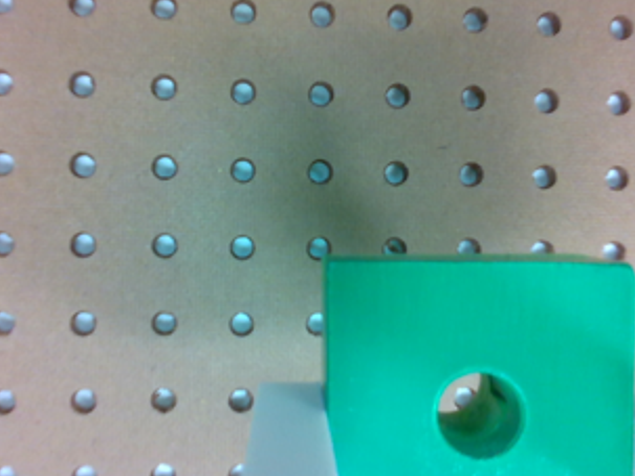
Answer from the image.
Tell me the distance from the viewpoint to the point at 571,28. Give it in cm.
21.2 cm

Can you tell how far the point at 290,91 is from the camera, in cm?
20.4 cm

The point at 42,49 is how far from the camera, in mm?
197 mm

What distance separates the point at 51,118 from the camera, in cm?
19.8 cm

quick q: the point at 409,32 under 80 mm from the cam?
no

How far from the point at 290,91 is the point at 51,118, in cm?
7.4 cm

